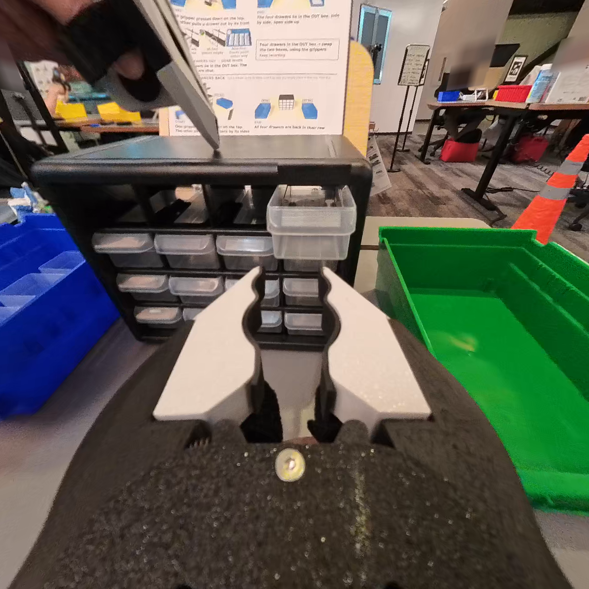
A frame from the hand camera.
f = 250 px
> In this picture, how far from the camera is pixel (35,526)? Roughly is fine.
0.19 meters
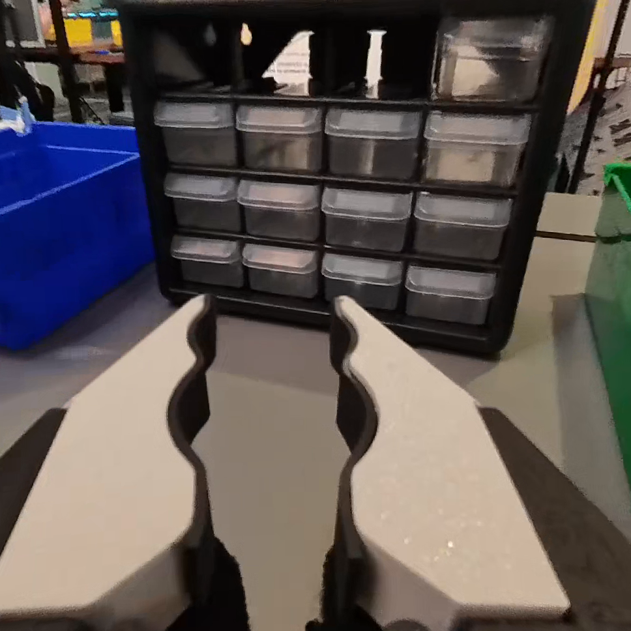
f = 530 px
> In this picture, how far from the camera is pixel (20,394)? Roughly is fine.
0.32 meters
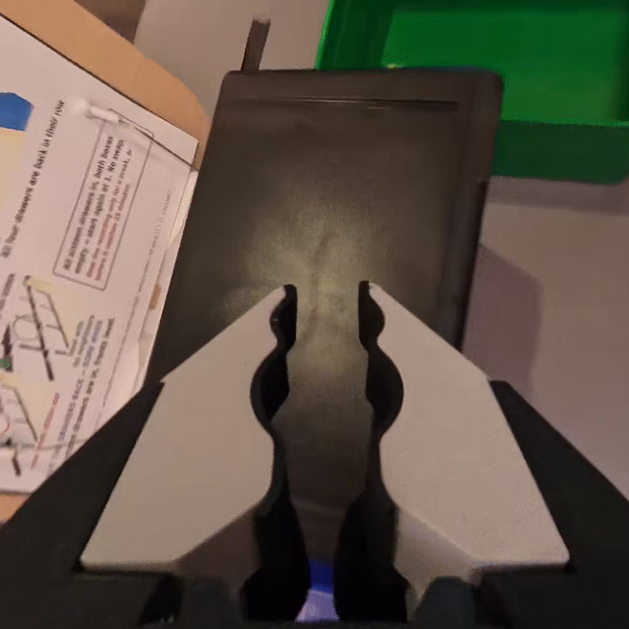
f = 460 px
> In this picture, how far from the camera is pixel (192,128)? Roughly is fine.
0.39 meters
